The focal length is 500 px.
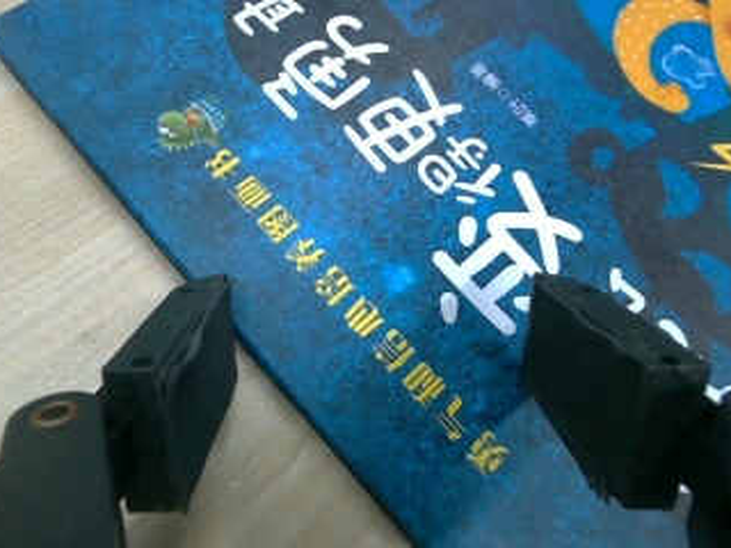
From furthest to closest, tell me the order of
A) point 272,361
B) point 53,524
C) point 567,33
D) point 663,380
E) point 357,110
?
point 567,33 → point 357,110 → point 272,361 → point 663,380 → point 53,524

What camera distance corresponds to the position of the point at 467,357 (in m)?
0.100

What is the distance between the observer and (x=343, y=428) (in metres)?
0.091

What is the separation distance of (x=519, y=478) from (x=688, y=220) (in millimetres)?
90

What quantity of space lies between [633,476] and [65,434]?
72 mm

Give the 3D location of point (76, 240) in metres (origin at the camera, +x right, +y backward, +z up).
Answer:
(-0.067, -0.111, 0.008)

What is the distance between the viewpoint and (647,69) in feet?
0.541

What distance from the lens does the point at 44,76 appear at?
0.345 ft

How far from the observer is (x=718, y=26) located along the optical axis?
178 millimetres

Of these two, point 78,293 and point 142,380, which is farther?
point 78,293

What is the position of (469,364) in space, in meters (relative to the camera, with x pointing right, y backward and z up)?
(0.021, -0.100, -0.018)

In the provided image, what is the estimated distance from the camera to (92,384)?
100 millimetres

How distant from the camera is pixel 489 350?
0.102m

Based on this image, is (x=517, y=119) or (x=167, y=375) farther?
(x=517, y=119)

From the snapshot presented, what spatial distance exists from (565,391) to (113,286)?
9.5cm

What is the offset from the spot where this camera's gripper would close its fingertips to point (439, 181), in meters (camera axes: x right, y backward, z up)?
(0.013, -0.007, 0.029)

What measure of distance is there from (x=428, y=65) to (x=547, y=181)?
46 millimetres

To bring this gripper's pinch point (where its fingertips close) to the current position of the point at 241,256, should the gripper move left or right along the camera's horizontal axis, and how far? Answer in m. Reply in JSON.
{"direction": "left", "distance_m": 0.030}

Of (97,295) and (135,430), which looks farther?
(97,295)

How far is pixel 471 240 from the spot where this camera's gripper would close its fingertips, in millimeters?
24

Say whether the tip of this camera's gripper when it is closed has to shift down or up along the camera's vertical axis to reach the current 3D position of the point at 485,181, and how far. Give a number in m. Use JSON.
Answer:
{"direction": "up", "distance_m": 0.029}

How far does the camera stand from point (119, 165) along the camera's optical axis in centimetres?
10.1

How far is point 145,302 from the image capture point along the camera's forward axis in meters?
0.110

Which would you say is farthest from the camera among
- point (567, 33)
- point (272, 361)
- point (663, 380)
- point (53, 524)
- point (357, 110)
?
point (567, 33)

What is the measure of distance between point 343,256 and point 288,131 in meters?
0.034

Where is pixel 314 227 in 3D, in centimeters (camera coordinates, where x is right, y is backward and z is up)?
(-1.1, -10.3, 1.0)

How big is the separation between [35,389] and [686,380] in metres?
0.113
